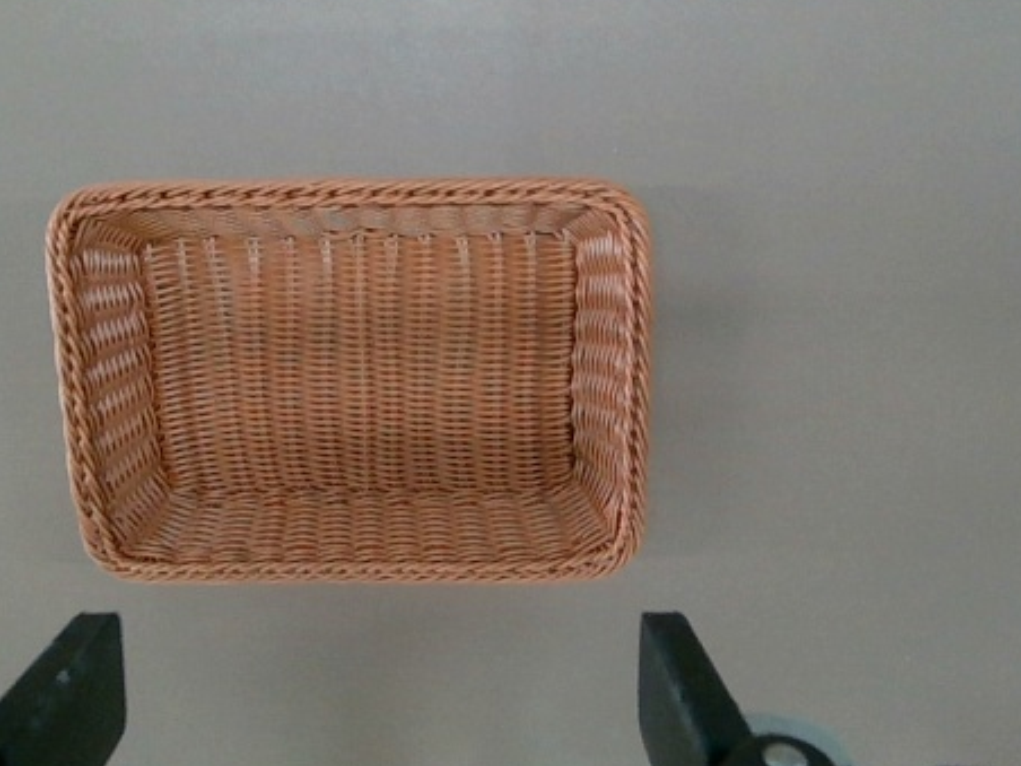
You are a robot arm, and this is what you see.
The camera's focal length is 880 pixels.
The longest side of the brown basket at [328, 380] is approximately 0.335 m.
The estimated width of the brown basket at [328, 380] is 0.234 m.
The distance from the camera to the brown basket at [328, 380] is 0.560 m.
